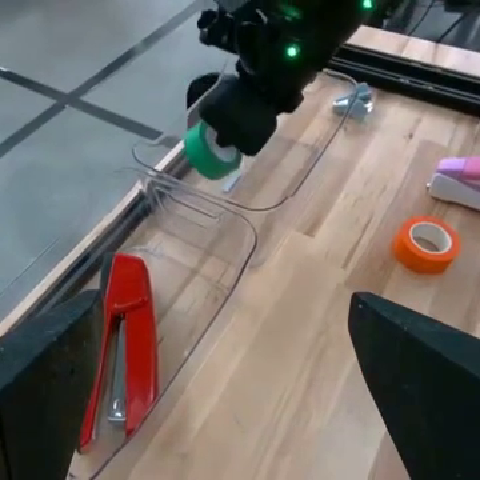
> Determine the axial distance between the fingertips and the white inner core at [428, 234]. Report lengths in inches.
13.8
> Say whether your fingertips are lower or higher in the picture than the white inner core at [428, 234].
lower
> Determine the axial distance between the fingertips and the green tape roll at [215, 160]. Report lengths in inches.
12.6
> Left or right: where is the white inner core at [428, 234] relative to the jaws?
right
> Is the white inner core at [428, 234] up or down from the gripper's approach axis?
down
